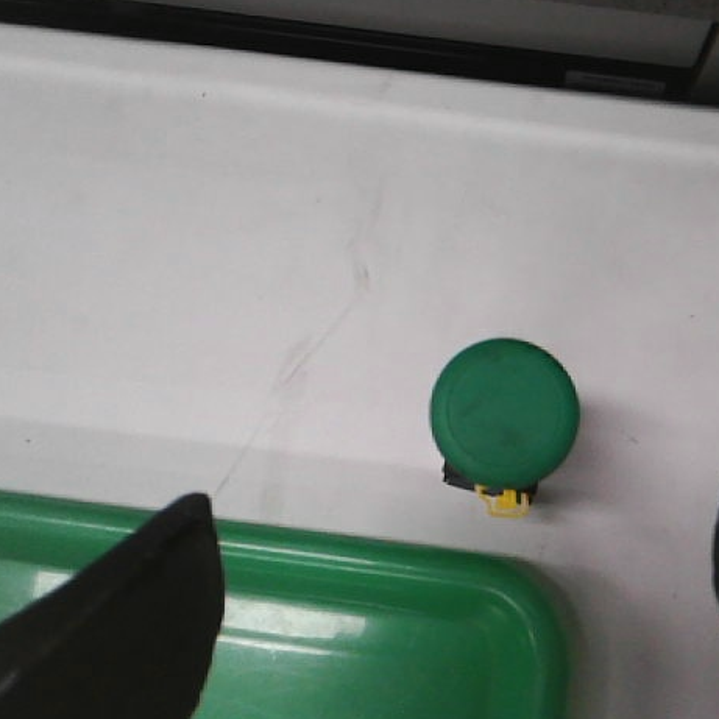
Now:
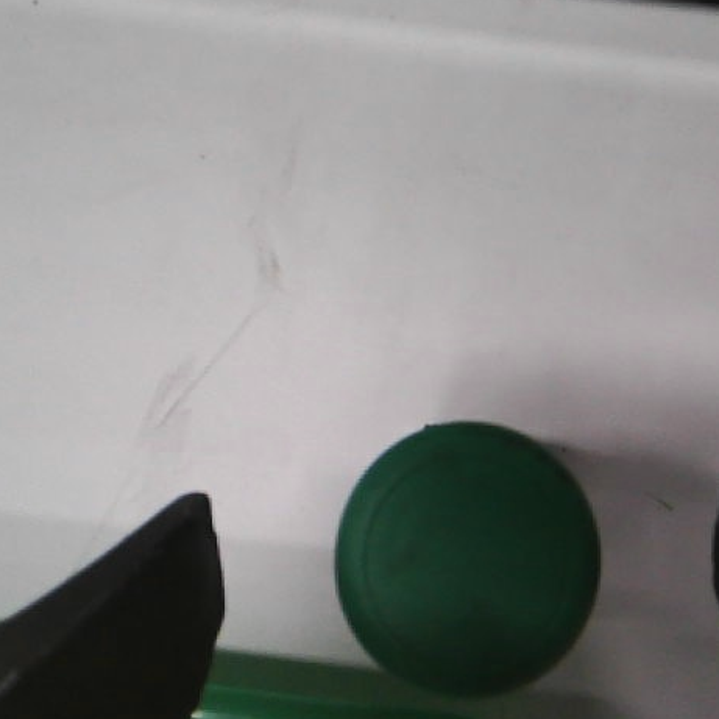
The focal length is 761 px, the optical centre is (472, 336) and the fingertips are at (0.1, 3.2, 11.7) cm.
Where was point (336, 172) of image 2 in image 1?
[408, 212]
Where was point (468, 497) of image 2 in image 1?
[505, 376]
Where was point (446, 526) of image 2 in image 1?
[493, 391]
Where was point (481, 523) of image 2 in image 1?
[512, 389]
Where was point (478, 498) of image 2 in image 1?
[510, 376]
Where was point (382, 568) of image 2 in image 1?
[457, 413]
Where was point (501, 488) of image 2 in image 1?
[523, 372]
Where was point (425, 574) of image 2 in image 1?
[481, 417]
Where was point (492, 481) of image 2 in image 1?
[518, 368]
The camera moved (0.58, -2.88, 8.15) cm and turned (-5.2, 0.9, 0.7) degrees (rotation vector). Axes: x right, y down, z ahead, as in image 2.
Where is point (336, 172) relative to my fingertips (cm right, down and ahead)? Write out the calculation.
In image 1: (408, 212)
Lens distortion: small
With the camera's turn undone = (408, 212) rotated by (5.2, -0.9, -0.7) degrees = (393, 140)
Disparity in x = 393 - 336 = 57 px
Pixels from centre = 393 - 472 = -79 px
Depth = (focal length · move right - pixels from centre · move ahead) / disparity = (761 · 0.58 - (-79) · 8.15) / 57 = (441.38 - (-643.85)) / 57 = 1085.23 / 57 = 19.0 cm
Right of the camera = (x - centre x) · depth / focal length = (336 - 472) · 19.0 / 761 = -3.4 cm
Down from the camera = (y - centre y) · depth / focal length = (172 - 336) · 19.0 / 761 = -4.1 cm
Offset = (right, down, depth) - fingertips = (-3.4, -4.1, 19.0) - (0.1, 3.2, 11.7) = (-3.5, -7.3, 7.3) cm
Would closing now pinch that exact spot? no
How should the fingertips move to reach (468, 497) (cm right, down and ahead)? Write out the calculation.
In image 1: (505, 376)
Lens distortion: small
With the camera's turn undone = (505, 376) rotated by (5.2, -0.9, -0.7) degrees = (493, 307)
Disparity in y = 307 - 497 = -190 px
Pixels from centre = 307 - 336 = -29 px
Depth = (focal length · move down - pixels from centre · move ahead) / disparity = (761 · (-2.88) - (-29) · 8.15) / (-190) = (-2191.68 - (-236.35)) / (-190) = -1955.33 / (-190) = 10.3 cm
Right of the camera = (x - centre x) · depth / focal length = (468 - 472) · 10.3 / 761 = -0.1 cm
Down from the camera = (y - centre y) · depth / focal length = (497 - 336) · 10.3 / 761 = 2.2 cm
Offset = (right, down, depth) - fingertips = (-0.1, 2.2, 10.3) - (0.1, 3.2, 11.7) = (-0.2, -1.0, -1.4) cm
Would closing now pinch that exact spot? maybe
